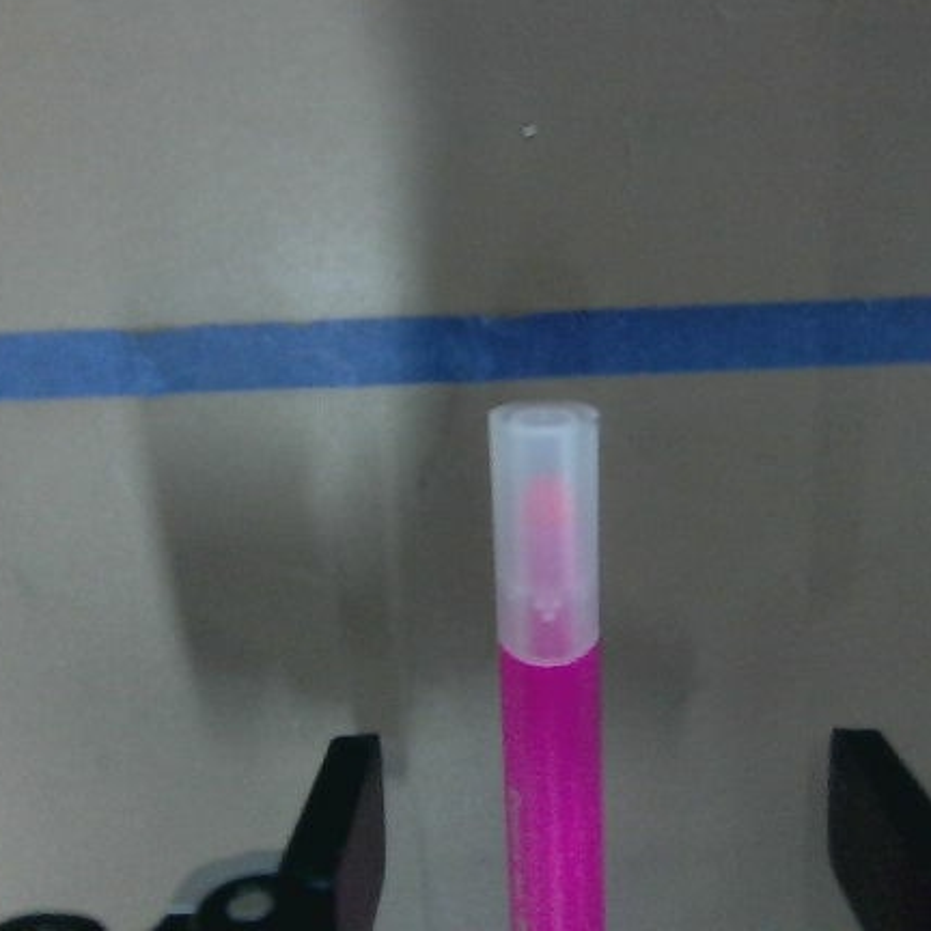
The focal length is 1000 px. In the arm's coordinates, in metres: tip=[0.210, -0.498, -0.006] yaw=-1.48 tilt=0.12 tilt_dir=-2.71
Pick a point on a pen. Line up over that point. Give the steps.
Pen: pixel (542, 440)
Going straight down, the gripper lands at: (602, 776)
Error right in the image ~ -0.009 m
Error up in the image ~ 0.056 m
Image right, in the arm's axes = (cos(yaw), sin(yaw)) = (cos(-1.48), sin(-1.48)) = (0.091, -0.996)
Image up, in the arm's axes = (-sin(yaw), cos(yaw)) = (0.996, 0.091)
Move = error right * image right + error up * image up = -0.009 * (0.091, -0.996) + 0.056 * (0.996, 0.091) = (0.055, 0.014) m
New position = tip + move = (0.210, -0.498) + (0.055, 0.014) = (0.265, -0.484) m
Length of the move = sqrt(0.055**2 + 0.014**2) = 0.057 m
Already lined up (within 0.02 m)? 0.057 >= 0.02, so no
